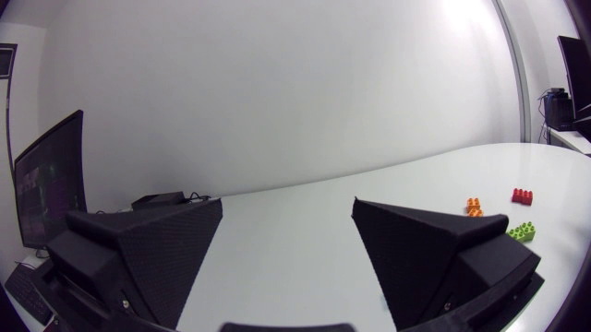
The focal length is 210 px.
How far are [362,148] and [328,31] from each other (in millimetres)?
471

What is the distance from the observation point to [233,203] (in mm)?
725

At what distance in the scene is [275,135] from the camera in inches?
30.72

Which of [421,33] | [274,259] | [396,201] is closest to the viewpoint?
[274,259]

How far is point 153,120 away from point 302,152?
2.171ft

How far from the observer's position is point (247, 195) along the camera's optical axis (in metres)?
0.792

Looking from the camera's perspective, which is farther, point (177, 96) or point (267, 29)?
point (177, 96)

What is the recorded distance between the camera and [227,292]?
28.2 cm

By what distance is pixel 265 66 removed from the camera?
0.733m

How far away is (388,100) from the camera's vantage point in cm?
73.1

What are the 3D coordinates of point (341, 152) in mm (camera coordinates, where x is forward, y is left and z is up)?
(780, -211, -9)

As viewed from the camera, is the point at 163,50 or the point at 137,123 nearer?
the point at 163,50

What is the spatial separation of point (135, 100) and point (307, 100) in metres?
0.784

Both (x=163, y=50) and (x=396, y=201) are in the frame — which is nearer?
(x=396, y=201)

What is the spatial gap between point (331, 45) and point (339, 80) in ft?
0.458

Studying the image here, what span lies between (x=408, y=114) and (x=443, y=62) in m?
0.333

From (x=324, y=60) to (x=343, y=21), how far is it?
0.187 meters

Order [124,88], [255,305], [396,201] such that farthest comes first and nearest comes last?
[124,88] > [396,201] > [255,305]

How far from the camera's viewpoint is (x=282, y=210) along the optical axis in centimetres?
59.4

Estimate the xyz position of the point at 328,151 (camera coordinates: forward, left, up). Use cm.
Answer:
(78.2, -16.1, -0.6)

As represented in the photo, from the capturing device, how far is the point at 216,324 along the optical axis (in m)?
0.210

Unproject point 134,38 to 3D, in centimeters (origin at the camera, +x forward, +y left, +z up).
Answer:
(72.3, 74.6, 55.2)

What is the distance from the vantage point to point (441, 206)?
1.241ft
